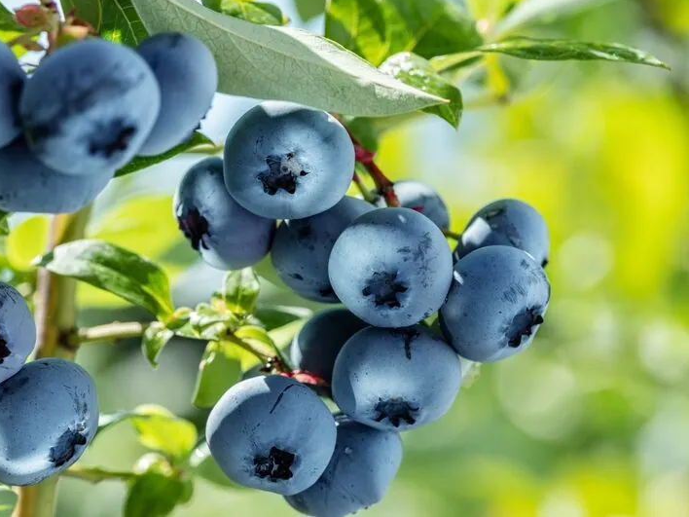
How much more distant than the blueberry cluster at pixel (59, 109) is point (162, 8)? Report lengths in mm. Just the number.
Answer: 26
Report the depth value at the blueberry at pixel (90, 107). Report lengths in mm. Just the number.
Answer: 172
What depth would a depth sensor at the camera report for the large pale green leaf at pixel (277, 60)? Report lengths in mm. Just the number.
Answer: 196
Estimate the camera's range to point (510, 336). Report lengths in mm. Just the number.
Answer: 217
Find the depth of point (39, 121). Report lengths in mm. Just the number.
Answer: 173
Need depth of point (447, 300) from the camera. Report lengths in mm. Just the number.
Answer: 220
What's the distance between the blueberry cluster at pixel (59, 109) and the blueberry at pixel (90, 107)? Report lengths in mm. Just the number.
Answer: 3
